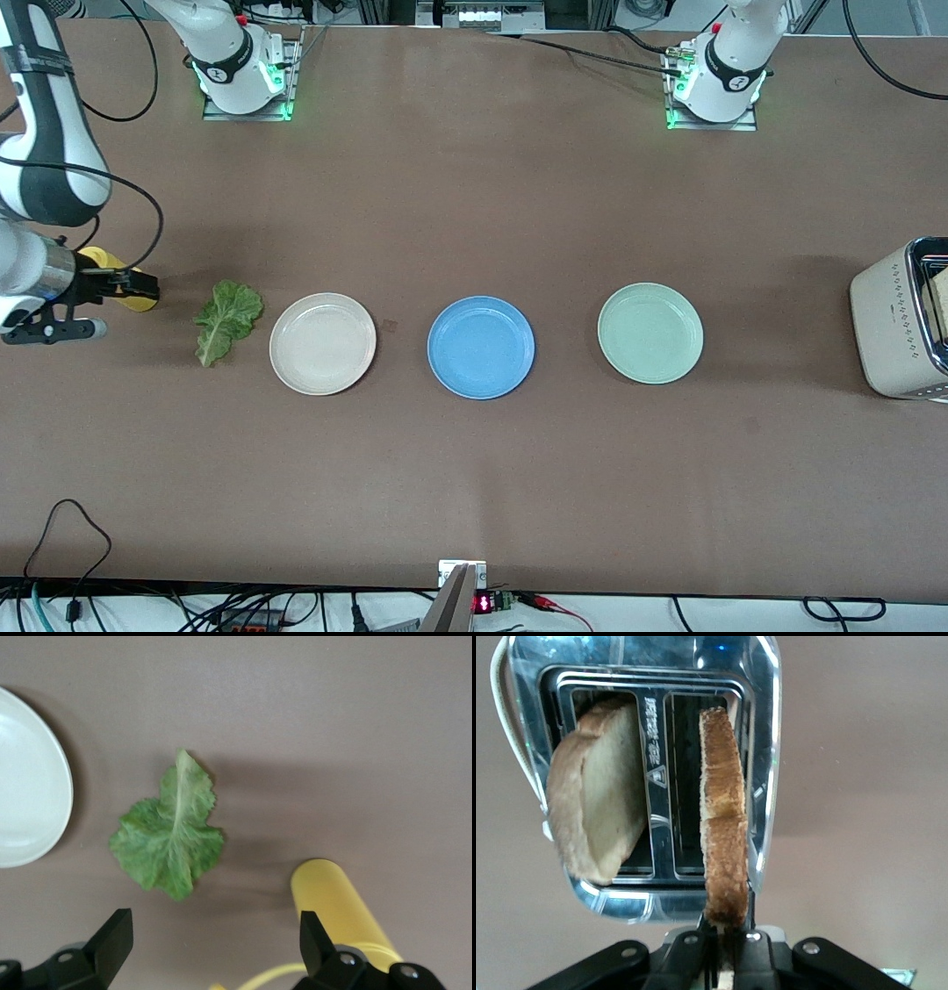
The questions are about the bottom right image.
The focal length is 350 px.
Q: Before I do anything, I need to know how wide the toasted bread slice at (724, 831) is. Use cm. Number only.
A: 1.8
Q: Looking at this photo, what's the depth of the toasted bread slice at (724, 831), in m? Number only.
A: 0.128
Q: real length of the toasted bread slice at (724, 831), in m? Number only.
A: 0.098
